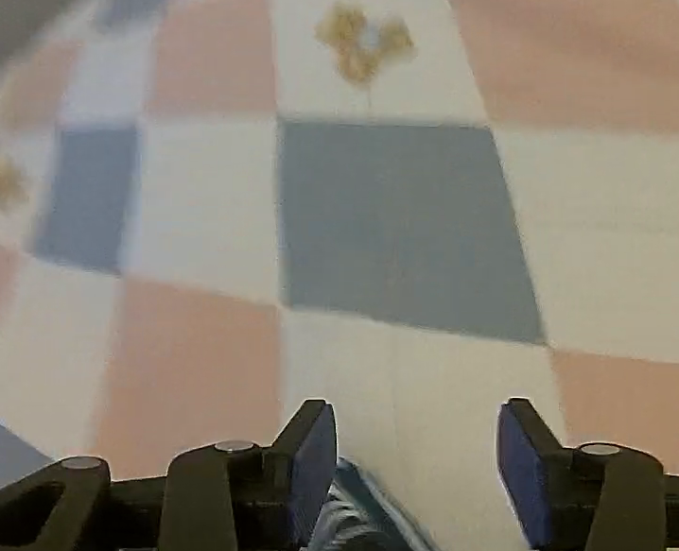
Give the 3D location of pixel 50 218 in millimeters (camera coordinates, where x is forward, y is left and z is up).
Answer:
(521, 227, 43)

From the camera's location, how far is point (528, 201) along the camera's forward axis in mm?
311

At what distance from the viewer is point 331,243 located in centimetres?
35.6

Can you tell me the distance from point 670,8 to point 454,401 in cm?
25.0

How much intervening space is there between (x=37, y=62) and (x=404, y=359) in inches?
25.92

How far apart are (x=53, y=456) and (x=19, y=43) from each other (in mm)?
1448

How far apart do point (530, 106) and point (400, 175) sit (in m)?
0.076

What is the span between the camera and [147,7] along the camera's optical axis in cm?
65.2

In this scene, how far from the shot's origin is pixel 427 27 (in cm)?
41.4

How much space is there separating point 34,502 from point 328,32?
41.7cm

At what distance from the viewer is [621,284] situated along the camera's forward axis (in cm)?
26.2

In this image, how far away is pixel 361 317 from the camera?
31.9cm

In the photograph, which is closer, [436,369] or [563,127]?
[436,369]

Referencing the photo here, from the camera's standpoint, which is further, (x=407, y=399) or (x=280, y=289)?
(x=280, y=289)

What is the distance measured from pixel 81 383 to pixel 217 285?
0.100 metres

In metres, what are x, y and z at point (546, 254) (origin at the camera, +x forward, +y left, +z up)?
(0.287, -0.086, 0.009)

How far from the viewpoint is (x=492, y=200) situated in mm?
321

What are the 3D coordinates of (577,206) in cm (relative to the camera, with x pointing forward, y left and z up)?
(29.6, -10.3, 3.0)

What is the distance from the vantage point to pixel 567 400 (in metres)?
0.243

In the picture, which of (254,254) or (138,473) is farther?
(254,254)

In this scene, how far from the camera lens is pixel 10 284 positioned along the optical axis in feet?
1.600

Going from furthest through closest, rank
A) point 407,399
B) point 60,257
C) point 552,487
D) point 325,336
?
point 60,257, point 325,336, point 407,399, point 552,487

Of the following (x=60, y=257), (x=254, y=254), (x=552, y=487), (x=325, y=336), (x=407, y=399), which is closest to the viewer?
(x=552, y=487)
